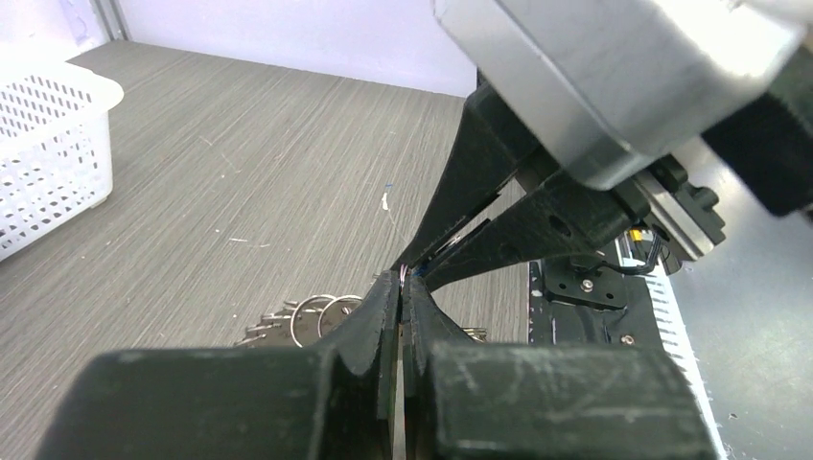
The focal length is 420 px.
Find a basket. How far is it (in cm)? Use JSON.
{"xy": [58, 98], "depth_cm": 38.6}
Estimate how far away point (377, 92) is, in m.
0.626
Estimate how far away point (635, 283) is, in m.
0.372
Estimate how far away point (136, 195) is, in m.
0.413
